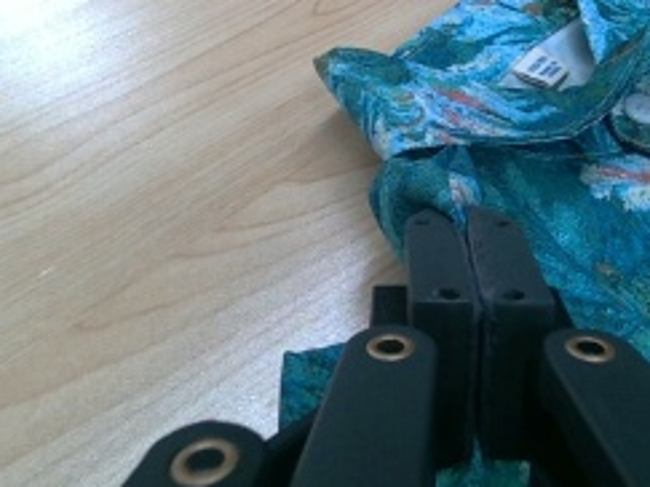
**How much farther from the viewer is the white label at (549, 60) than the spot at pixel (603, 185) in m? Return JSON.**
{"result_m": 0.028}

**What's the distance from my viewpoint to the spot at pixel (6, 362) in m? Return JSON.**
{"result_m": 0.139}

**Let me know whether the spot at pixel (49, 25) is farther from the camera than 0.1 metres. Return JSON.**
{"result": true}

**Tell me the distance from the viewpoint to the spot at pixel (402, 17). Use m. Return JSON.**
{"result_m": 0.202}

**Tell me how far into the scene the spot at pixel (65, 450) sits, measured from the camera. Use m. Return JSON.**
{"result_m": 0.129}

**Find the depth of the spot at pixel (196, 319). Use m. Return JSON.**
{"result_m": 0.143}

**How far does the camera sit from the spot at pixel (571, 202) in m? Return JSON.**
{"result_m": 0.154}

